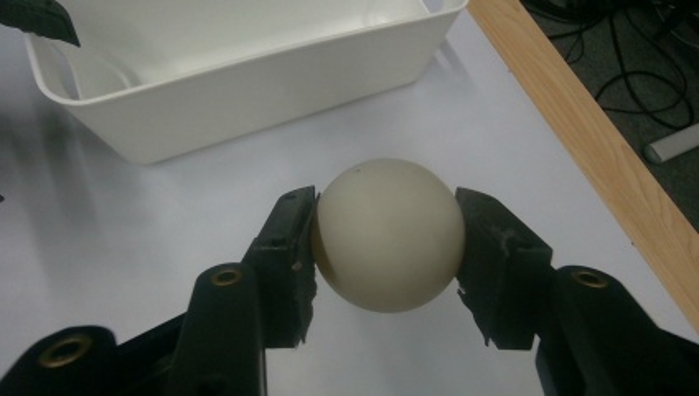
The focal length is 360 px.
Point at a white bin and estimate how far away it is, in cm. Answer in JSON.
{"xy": [249, 75], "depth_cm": 22.2}
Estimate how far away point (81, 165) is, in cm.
26.8
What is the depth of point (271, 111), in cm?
27.2
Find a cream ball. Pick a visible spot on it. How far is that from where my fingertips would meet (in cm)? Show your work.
Where the fingertips would meet: at (377, 218), depth: about 11.2 cm
Cream ball: at (388, 236), depth: about 8.3 cm
Ahead = object depth - fingertip depth = 8.3 - 11.2 = -2.9 cm
Right of the fingertips: about 0.0 cm
Down from the fingertips: about 0.3 cm
Straight-line distance = sqrt(ahead^2 + right^2 + down^2) = sqrt((-2.9)^2 + 0.0^2 + 0.3^2) = 2.9 cm
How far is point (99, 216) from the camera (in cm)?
25.8
